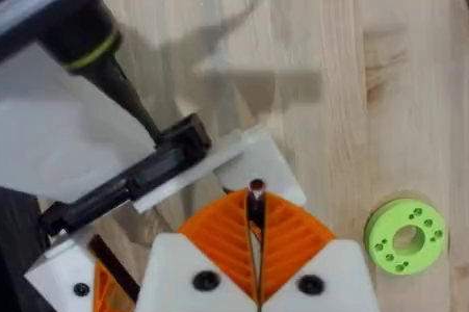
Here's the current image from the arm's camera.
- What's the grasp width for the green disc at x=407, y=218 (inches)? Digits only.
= 3.6
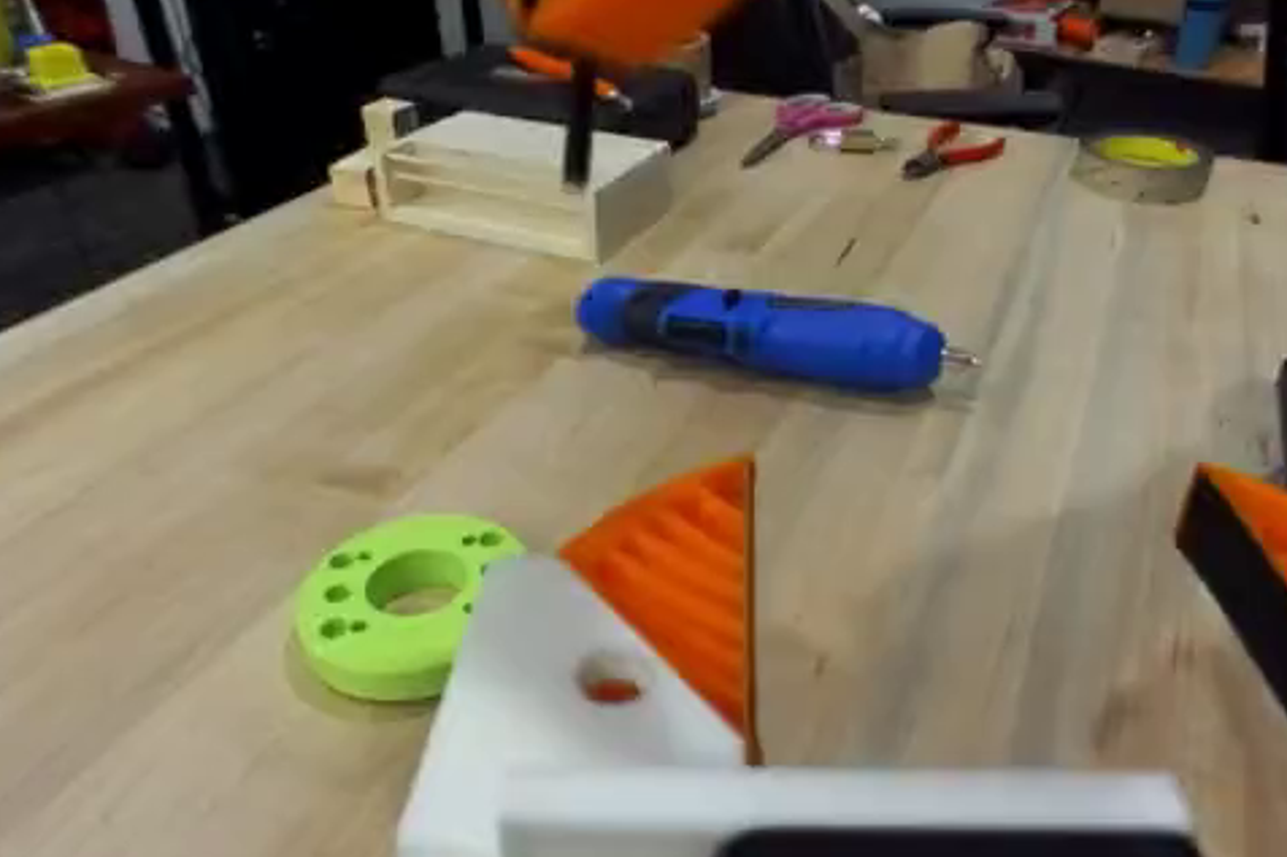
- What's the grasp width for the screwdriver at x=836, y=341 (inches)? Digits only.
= 1.6
